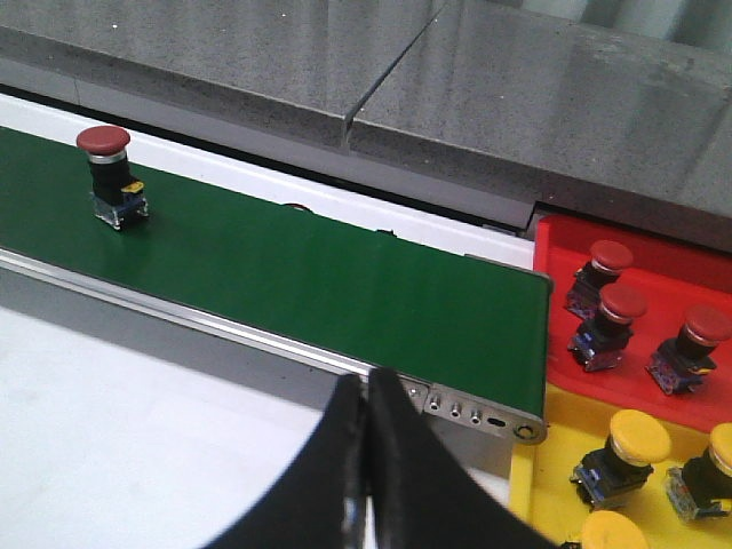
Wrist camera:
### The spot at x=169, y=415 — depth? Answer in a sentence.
The distance from the camera to the spot at x=169, y=415 is 42.0 cm.

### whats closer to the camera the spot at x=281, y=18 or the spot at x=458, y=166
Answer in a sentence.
Between the spot at x=281, y=18 and the spot at x=458, y=166, the one more in the foreground is the spot at x=458, y=166.

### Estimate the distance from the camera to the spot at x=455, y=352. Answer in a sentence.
The z-distance from the camera to the spot at x=455, y=352 is 40.7 cm.

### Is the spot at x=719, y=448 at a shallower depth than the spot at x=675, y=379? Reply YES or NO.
YES.

